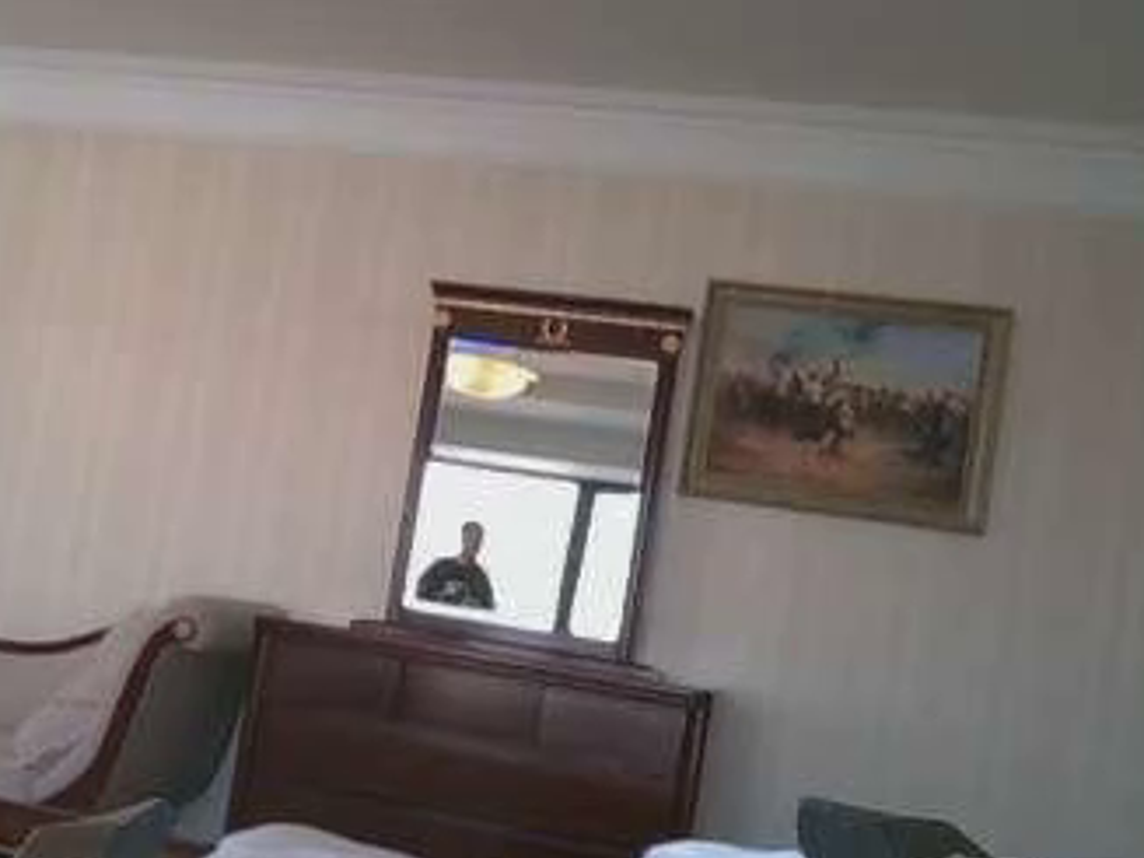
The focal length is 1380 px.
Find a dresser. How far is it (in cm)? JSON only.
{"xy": [474, 751], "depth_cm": 340.7}
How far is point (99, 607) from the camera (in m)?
4.186
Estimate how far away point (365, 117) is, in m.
4.130
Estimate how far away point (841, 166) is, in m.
3.803
